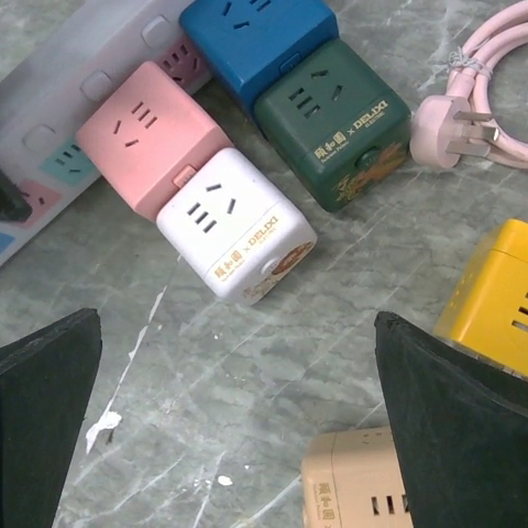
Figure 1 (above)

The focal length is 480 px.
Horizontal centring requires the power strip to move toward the right.
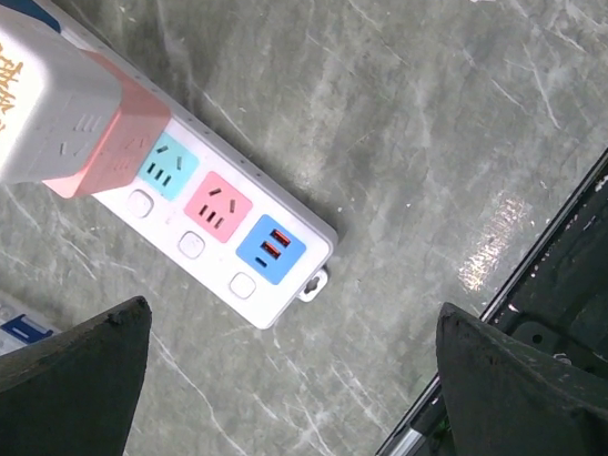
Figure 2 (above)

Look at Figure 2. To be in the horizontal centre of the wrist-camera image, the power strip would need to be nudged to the right.
